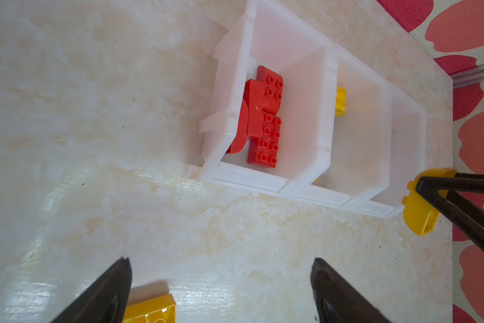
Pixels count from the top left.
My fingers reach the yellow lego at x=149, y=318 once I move 0.064 m to the left, 0.126 m down and 0.045 m forward.
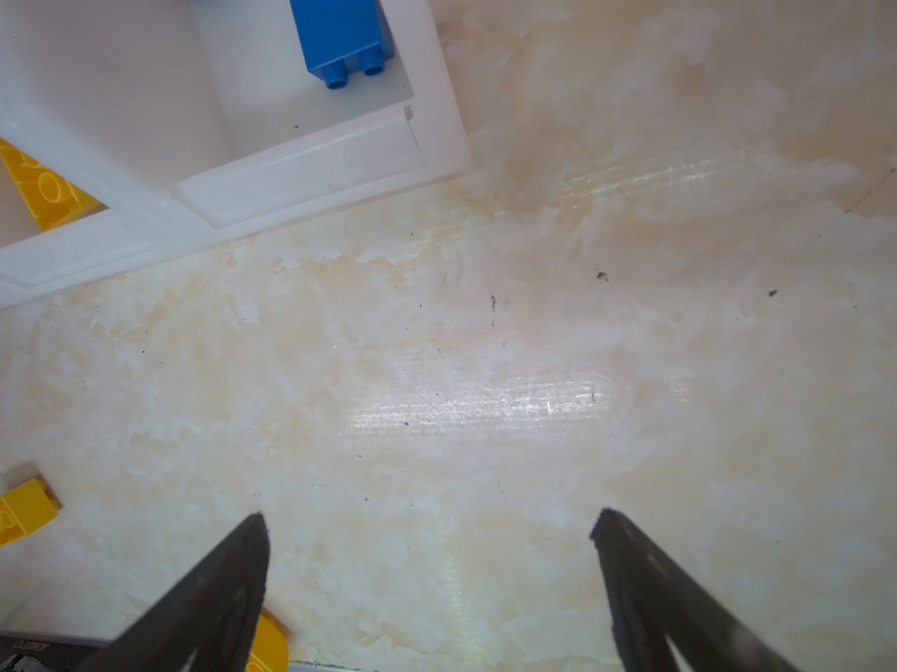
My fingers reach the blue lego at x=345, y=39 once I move 0.029 m to the left, 0.110 m up and 0.106 m forward.
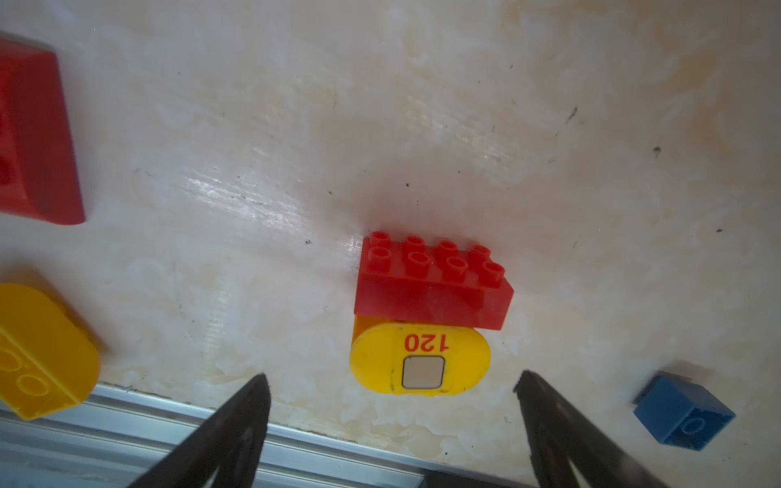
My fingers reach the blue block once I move 0.168 m to the right, 0.071 m down and 0.034 m forward.
